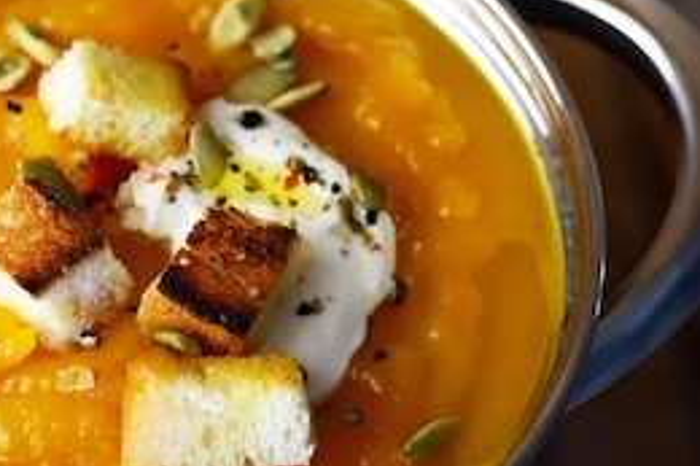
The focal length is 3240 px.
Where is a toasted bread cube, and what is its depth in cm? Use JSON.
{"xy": [214, 418], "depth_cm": 50.4}
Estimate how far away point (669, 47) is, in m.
0.571
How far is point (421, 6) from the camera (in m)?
0.581
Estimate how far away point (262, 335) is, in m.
0.526
